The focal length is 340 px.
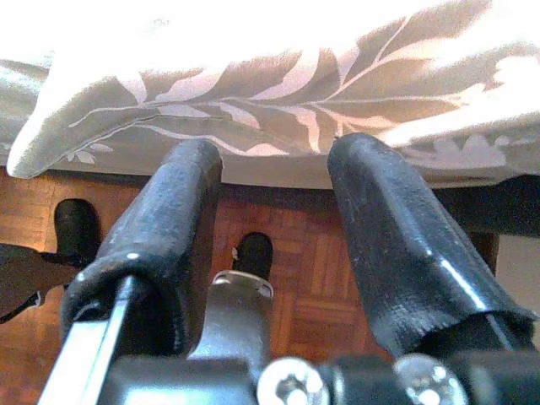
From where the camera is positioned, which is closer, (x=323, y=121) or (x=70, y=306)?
(x=70, y=306)

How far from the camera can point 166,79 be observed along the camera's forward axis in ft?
0.489

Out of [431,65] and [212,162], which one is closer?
[212,162]

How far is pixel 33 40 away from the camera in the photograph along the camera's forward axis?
17.4 centimetres

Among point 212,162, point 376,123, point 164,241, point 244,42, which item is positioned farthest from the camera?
point 376,123

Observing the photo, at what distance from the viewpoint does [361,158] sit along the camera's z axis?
79 millimetres

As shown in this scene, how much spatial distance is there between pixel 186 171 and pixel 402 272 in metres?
0.047

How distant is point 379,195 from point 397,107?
0.134m

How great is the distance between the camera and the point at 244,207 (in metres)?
0.713

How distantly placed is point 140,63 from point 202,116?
0.223 feet

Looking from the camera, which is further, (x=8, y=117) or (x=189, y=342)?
(x=8, y=117)

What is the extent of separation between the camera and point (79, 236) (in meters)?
0.651

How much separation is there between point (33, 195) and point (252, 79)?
0.726 m

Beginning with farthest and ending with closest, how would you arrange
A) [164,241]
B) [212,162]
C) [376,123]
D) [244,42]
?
[376,123] > [244,42] > [212,162] > [164,241]

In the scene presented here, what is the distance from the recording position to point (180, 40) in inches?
5.57

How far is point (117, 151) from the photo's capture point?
10.77 inches

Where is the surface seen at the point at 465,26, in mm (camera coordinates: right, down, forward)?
(81, -70, 137)

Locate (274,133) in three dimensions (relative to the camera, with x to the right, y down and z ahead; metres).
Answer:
(0.004, -0.043, 0.224)

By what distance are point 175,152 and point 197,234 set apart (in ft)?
0.090

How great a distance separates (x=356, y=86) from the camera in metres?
0.168

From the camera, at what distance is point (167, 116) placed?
0.219 m

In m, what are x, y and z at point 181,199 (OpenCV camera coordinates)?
(-0.016, 0.000, 0.064)

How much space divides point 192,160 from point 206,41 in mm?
86
